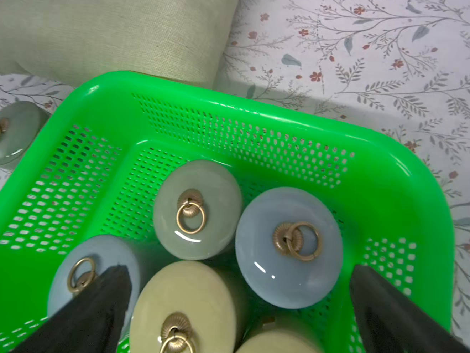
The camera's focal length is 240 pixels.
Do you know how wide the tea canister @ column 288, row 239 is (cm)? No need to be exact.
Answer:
I'd estimate 8 cm.
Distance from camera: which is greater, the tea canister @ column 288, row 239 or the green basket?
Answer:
It would be the green basket.
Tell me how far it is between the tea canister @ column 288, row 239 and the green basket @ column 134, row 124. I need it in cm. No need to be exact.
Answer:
About 25 cm apart.
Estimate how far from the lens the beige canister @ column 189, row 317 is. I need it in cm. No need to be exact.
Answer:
17 cm.
